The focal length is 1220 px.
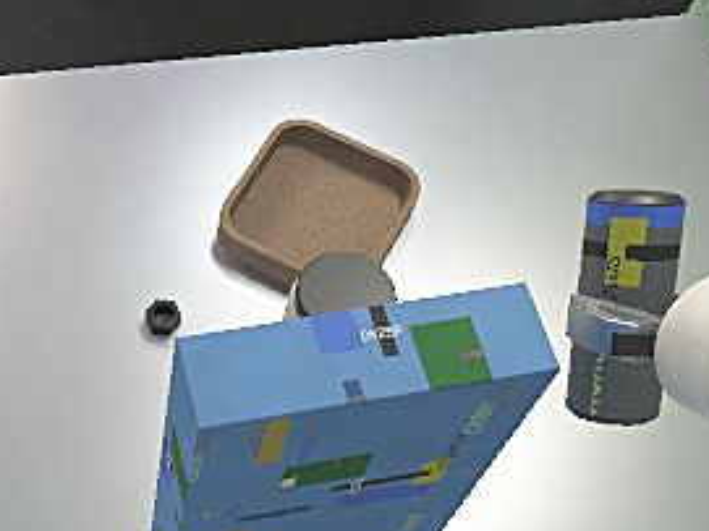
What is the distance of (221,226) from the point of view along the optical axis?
1.014m

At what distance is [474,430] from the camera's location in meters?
0.713

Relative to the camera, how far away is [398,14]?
2.106 m

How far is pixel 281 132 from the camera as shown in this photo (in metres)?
1.072

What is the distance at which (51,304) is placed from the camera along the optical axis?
96.7 centimetres

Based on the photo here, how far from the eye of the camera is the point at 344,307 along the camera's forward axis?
0.885 meters

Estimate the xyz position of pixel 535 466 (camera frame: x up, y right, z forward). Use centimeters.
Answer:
(-15.5, 13.6, 96.9)

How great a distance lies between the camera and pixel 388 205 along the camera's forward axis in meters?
1.077

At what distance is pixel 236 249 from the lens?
1013 millimetres

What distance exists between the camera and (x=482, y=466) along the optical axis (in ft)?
2.526
